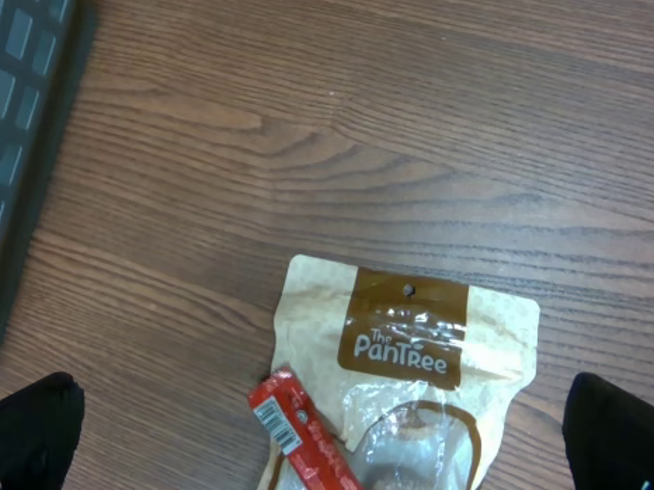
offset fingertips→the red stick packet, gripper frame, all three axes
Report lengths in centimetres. left by 2.1 cm, down by 14.1 cm and forward by 13.4 cm
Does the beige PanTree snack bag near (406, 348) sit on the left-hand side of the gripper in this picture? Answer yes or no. no
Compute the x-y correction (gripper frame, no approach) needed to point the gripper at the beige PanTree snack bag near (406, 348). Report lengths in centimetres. right by 5.5 cm and down by 11.0 cm
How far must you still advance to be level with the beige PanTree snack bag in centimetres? 14.9 cm
